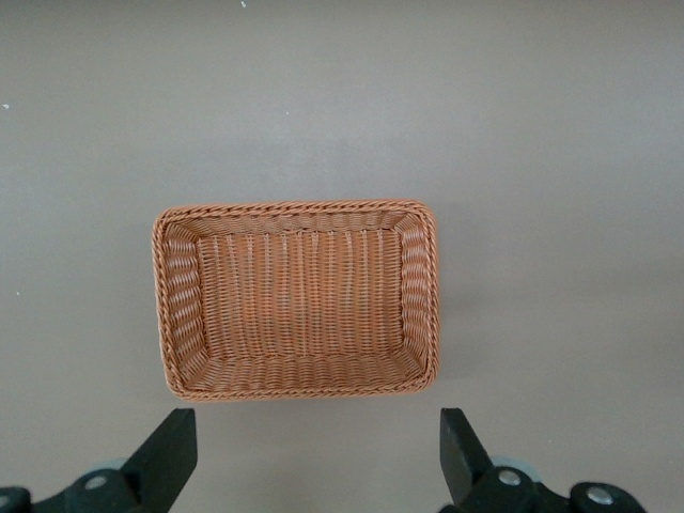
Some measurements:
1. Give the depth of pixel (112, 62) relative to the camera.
525 mm
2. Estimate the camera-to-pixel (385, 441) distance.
594 mm
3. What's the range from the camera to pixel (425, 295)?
516 mm
